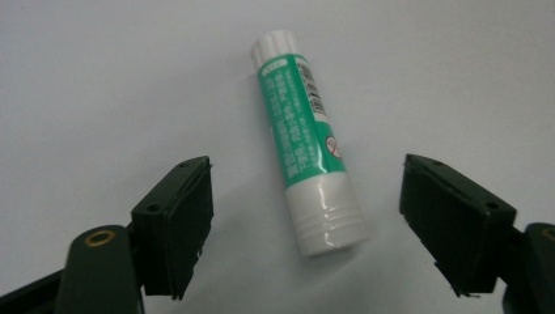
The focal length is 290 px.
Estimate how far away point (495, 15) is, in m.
0.17
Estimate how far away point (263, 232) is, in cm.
11.9
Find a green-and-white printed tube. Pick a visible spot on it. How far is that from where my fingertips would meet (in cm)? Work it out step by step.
Where the fingertips would meet: pixel (302, 175), depth ≈ 11.4 cm
Green-and-white printed tube: pixel (329, 221), depth ≈ 9.7 cm
Ahead = object depth - fingertip depth = 9.7 - 11.4 = -1.7 cm
Right of the fingertips ≈ 0.8 cm
Down from the fingertips ≈ 1.5 cm
Total distance = sqrt(ahead^2 + right^2 + down^2) = sqrt((-1.7)^2 + 0.8^2 + 1.5^2) = 2.4 cm
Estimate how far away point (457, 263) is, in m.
0.07
